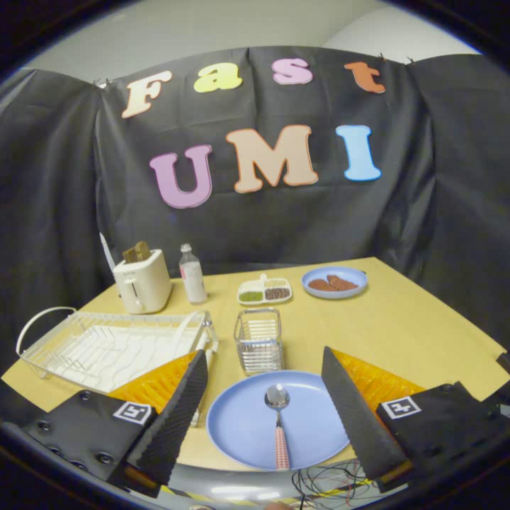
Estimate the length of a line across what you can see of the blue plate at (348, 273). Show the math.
True span ≈ 20.3 cm
Opposite edges: (301, 282), (367, 282)
Span in the image = 367 - 301 = 66 px
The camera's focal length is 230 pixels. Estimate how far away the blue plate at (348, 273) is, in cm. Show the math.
Distance from the camera = focal length × true span / span in the image = 230 × 20.3 / 66 = 70.7 cm
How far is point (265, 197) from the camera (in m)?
0.939
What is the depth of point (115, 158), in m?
0.862
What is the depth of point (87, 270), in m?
0.877
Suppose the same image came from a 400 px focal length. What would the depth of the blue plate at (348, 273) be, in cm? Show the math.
Distance from the camera = focal length × true span / span in the image = 400 × 20.3 / 66 = 123.0 cm
